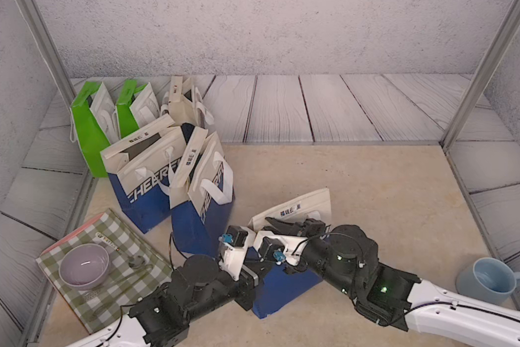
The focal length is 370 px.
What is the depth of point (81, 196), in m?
1.154
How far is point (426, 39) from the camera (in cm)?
99.6
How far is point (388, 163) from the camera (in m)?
1.193
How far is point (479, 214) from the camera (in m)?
1.110
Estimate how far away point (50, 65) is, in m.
1.006
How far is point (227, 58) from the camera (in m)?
1.042
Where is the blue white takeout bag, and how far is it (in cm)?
(141, 168), 87.3 cm
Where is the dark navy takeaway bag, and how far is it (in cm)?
(184, 105), 99.7 cm
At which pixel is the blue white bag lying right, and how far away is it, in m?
(201, 193), 0.840 m
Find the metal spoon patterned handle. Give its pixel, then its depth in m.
(135, 261), 0.951 m
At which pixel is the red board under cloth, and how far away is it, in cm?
(82, 227), 102.5 cm
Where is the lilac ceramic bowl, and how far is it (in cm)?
(86, 265), 92.9 cm
